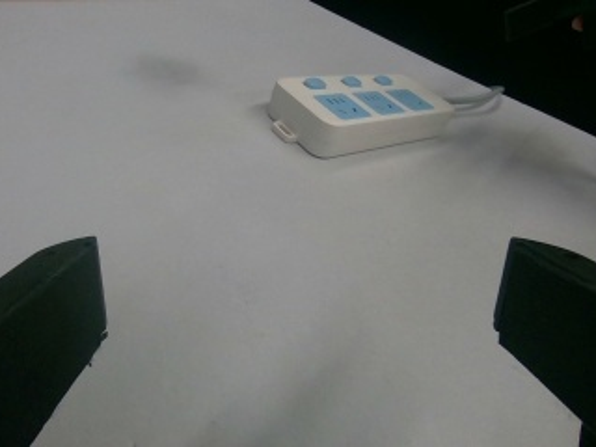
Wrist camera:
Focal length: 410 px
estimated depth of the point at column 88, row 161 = 8.6 inches
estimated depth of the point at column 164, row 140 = 10.0 inches
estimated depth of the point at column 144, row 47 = 13.5 inches
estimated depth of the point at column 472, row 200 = 12.5 inches
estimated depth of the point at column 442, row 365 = 7.6 inches
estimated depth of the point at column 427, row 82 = 19.4 inches
